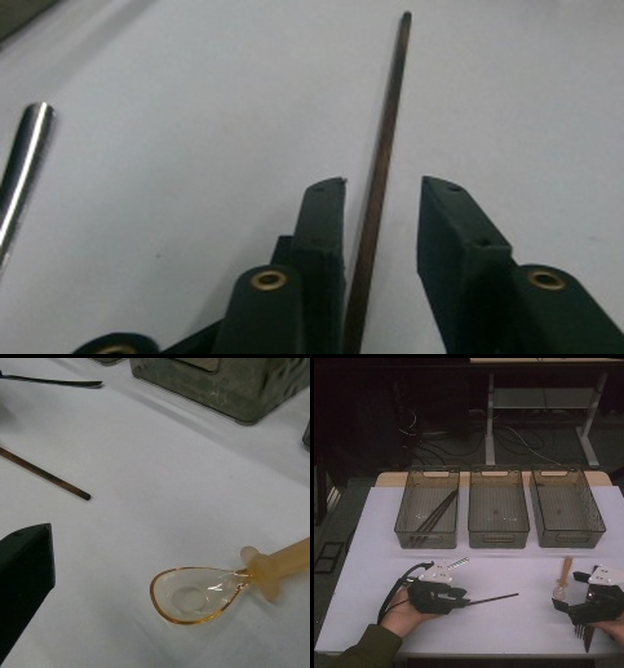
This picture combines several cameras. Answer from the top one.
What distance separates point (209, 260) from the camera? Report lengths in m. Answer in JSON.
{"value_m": 0.13}
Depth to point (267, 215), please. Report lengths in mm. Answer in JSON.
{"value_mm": 143}
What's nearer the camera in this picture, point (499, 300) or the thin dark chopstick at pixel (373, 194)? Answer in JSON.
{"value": "point (499, 300)"}
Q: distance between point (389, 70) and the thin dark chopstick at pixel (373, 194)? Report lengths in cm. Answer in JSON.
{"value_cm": 6}
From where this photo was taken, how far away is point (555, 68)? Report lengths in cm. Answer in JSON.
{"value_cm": 19}
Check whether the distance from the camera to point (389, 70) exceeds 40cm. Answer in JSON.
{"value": false}
